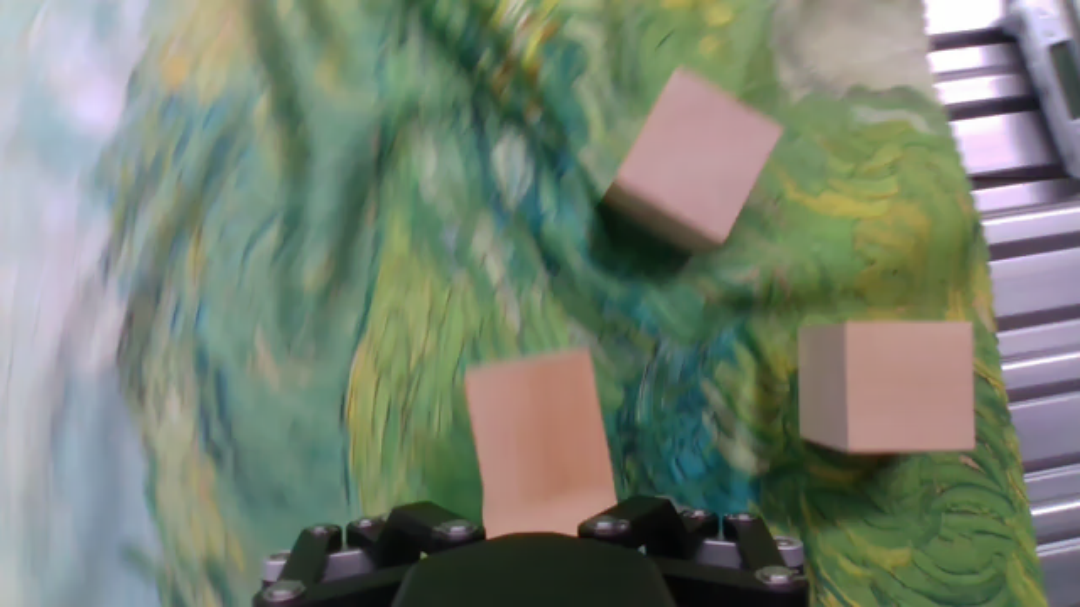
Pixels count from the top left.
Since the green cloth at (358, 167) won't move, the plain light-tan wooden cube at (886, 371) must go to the left in the image to meet it.
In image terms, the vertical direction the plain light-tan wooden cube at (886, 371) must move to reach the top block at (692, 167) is up.
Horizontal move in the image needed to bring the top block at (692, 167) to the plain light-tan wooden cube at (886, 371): right.
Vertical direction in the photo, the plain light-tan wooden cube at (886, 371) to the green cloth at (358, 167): up.
